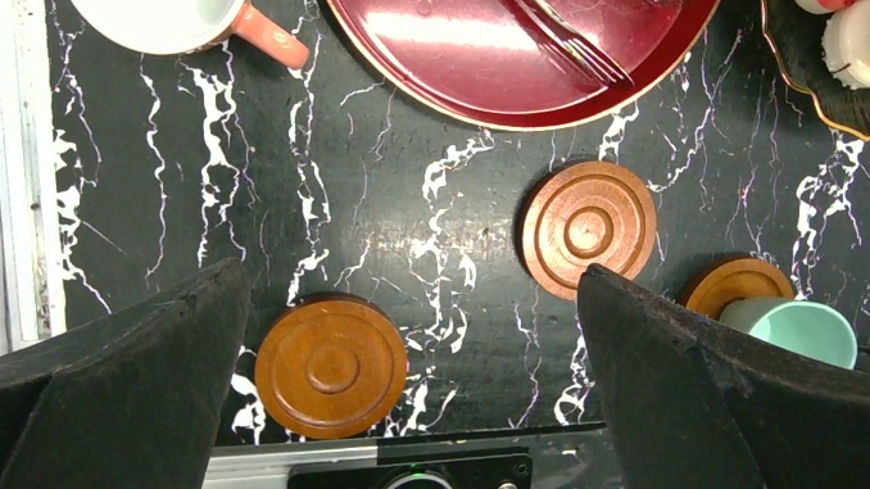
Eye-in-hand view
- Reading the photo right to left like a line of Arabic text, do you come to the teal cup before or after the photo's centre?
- Before
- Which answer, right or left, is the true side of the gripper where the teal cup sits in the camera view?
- Right
